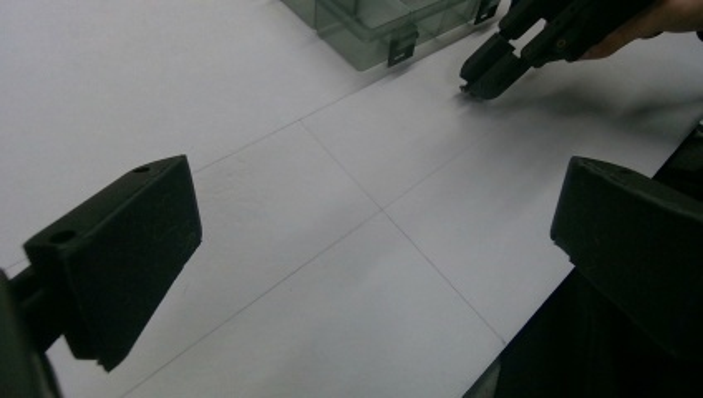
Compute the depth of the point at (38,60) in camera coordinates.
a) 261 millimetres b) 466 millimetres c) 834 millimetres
a) 261 millimetres
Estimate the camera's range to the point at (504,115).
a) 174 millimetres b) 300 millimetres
b) 300 millimetres
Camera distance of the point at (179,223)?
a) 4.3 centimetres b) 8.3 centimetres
b) 8.3 centimetres
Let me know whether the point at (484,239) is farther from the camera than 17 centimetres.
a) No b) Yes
b) Yes
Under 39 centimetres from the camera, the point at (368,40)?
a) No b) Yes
b) Yes
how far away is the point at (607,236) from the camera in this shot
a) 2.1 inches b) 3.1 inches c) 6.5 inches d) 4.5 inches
b) 3.1 inches
